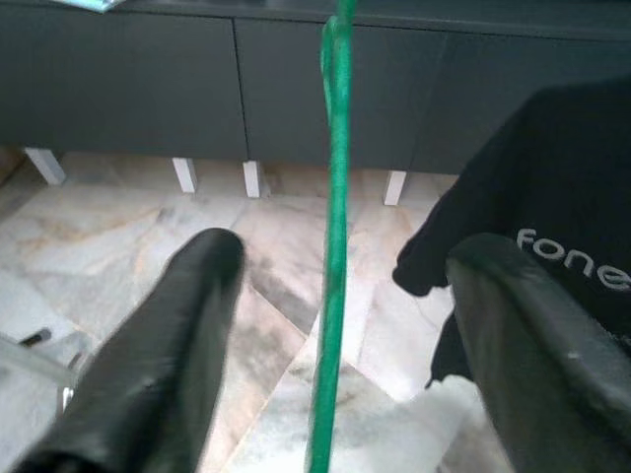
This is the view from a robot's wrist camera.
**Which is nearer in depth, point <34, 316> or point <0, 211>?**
point <34, 316>

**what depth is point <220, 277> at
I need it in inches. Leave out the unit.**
3.2

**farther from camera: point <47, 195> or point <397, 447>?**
point <47, 195>

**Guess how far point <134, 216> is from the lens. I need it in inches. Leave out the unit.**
43.4

